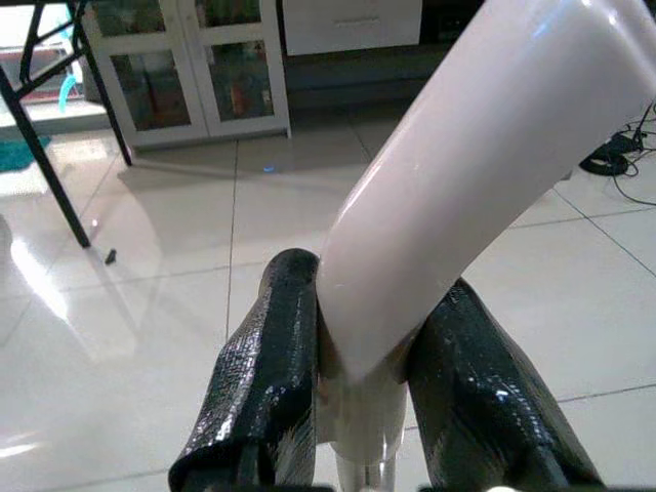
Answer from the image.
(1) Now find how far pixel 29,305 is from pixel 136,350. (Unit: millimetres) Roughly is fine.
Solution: 381 mm
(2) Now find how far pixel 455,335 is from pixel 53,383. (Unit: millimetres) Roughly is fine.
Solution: 1077 mm
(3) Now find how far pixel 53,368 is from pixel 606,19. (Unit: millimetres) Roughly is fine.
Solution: 1129 mm
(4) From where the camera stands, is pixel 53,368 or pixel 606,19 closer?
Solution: pixel 606,19
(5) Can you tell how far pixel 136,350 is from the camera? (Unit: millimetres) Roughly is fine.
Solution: 949 mm
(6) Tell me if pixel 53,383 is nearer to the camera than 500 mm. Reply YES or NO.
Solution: NO
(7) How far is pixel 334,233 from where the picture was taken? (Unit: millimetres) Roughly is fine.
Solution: 69 mm
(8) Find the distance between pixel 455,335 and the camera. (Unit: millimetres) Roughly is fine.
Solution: 62 mm
